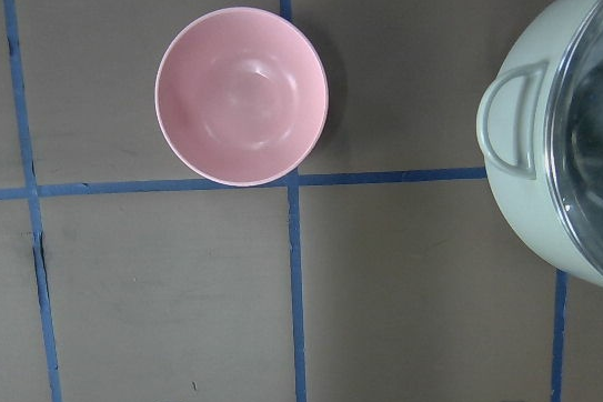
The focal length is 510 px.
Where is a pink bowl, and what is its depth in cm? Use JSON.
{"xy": [242, 84], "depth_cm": 43.9}
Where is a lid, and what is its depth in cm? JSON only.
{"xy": [598, 129], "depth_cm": 41.0}
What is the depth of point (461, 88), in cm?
44.0
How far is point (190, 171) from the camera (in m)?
0.461
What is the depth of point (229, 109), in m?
0.442
